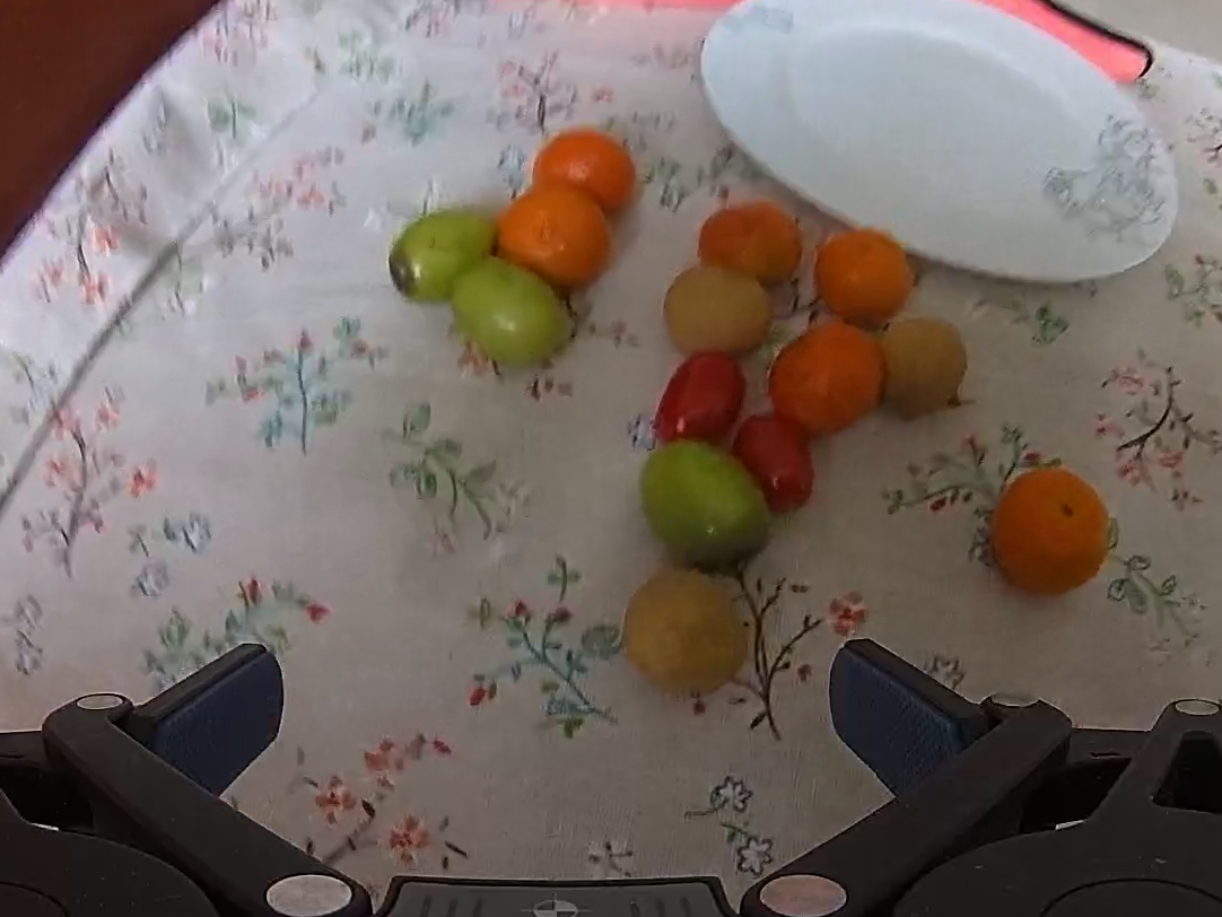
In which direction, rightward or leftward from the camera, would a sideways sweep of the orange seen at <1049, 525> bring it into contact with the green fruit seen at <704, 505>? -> leftward
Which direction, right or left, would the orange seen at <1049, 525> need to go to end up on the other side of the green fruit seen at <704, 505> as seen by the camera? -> left
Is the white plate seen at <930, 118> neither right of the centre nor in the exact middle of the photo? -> no
